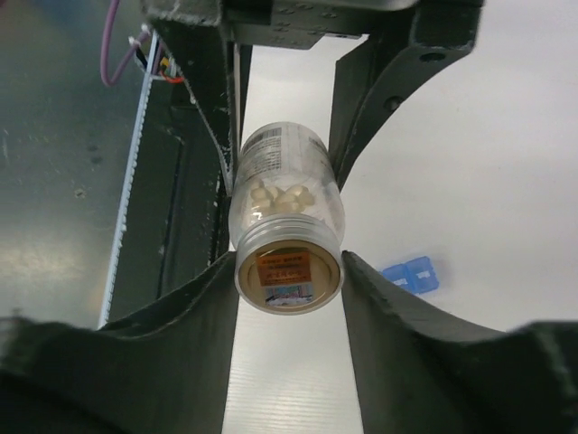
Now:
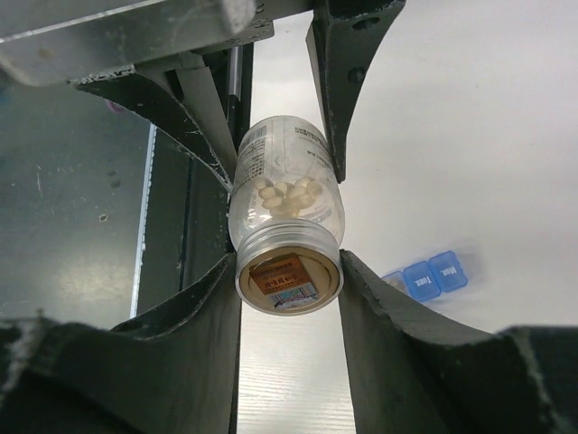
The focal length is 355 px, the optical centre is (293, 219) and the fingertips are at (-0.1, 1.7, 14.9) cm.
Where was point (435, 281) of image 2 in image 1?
[411, 283]
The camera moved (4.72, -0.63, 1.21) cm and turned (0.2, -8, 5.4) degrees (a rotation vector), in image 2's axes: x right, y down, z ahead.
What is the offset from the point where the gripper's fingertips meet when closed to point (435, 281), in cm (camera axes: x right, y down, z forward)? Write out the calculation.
Same point in image 1: (411, 283)
Lens distortion: small
Without the rotation = (411, 283) rotated by (-0.2, 8, -5.4) degrees = (475, 274)
Disparity in x = 475 − 435 = 40 px
Pixels from centre = 475 − 293 = 182 px
Depth = (focal length × move right − pixels from centre × move ahead) / disparity = (355 × 4.72 − 182 × 1.21) / 40 = (1675.6 − 220.22) / 40 = 1455.38 / 40 = 36.4 cm
Right of the camera ≈ 14.8 cm
Down from the camera ≈ 6.5 cm
Offset = (right, down, depth) − fingertips = (14.8, 6.5, 36.4) − (-0.1, 1.7, 14.9) = (14.9, 4.8, 21.5) cm
Between the fingers? no
